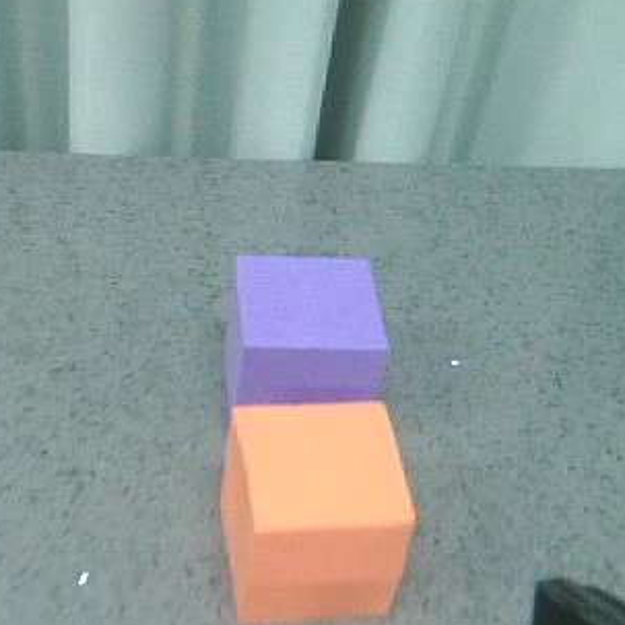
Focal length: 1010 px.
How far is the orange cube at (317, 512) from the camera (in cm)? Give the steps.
Actual span ≈ 8.0 cm
Opposite edges: (310, 404), (324, 616)
Span in pixels = sqrt((324 - 310)^2 + (616 - 404)^2) = 212 px
Depth = focal length * actual span / span in pixels = 1010 * 8.0 / 212 = 38.1 cm
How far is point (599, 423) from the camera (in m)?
0.472
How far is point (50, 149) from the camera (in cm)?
63.1
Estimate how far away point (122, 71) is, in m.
0.569
